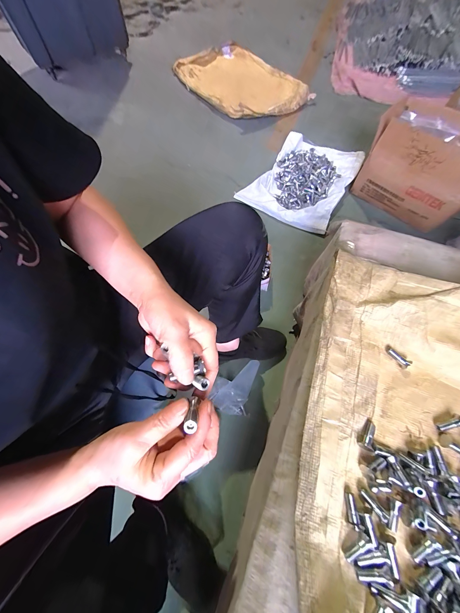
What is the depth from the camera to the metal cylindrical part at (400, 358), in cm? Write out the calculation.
Edge pixels: (385, 347), (409, 366)
Real span parallel to the image plane ≈ 5.0 cm
Span in the image = √((409 − 385)² + (366 − 347)²) = 31 px
Focal length ≈ 240 px
Distance from the camera = focal length × real span ÷ span in the image = 240 × 5.0 ÷ 31 = 38.7 cm
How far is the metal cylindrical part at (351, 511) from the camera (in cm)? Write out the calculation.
Edge pixels: (346, 491), (356, 530)
Real span parallel to the image plane ≈ 5.0 cm
Span in the image = √((356 − 346)² + (530 − 491)²) = 40 px
Distance from the camera = focal length × real span ÷ span in the image = 240 × 5.0 ÷ 40 = 30.0 cm
